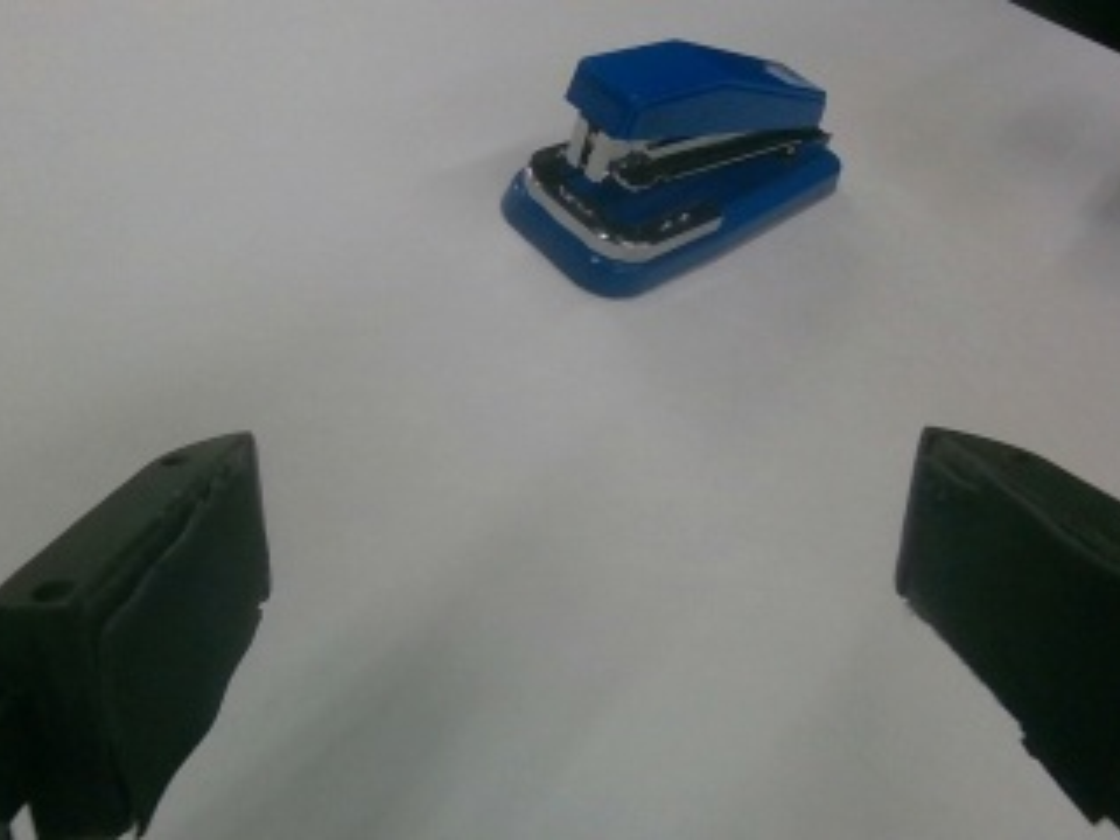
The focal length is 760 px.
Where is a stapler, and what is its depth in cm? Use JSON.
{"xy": [694, 159], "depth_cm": 23.9}
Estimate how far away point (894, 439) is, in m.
0.214
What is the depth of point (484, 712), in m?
0.148
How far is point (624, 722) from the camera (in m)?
0.151
